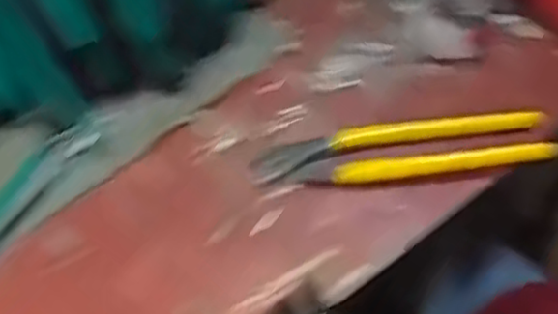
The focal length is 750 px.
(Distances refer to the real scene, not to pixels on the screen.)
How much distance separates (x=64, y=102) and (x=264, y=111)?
0.446 feet

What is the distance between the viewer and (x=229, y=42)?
1.754 ft

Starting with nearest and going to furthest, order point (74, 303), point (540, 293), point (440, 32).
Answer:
point (74, 303) → point (440, 32) → point (540, 293)

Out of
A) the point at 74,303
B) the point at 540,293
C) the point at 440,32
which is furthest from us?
the point at 540,293

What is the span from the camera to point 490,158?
48.8cm

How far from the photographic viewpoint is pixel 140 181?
48.7 cm

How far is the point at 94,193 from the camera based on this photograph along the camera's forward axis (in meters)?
0.491

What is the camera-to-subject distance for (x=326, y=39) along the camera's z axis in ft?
1.830

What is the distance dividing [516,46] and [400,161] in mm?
128

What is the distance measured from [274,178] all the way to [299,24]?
0.444 feet

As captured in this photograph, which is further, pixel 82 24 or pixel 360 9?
pixel 360 9

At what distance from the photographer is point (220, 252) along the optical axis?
1.575ft

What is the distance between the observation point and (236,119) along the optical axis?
53.4 centimetres

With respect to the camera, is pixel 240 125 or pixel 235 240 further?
pixel 240 125

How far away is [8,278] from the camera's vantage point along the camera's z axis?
479mm

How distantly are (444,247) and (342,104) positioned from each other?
22.5 cm

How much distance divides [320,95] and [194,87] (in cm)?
8.9

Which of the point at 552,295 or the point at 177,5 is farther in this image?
the point at 552,295

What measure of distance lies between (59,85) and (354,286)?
23.3 centimetres

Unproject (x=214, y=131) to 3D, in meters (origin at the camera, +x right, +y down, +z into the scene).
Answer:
(-0.045, -0.018, 0.524)

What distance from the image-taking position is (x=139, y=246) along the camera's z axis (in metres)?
0.483

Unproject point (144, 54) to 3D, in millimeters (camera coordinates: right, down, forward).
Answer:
(-90, -69, 505)

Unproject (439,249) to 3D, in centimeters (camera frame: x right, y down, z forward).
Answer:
(14.9, 8.6, 69.0)
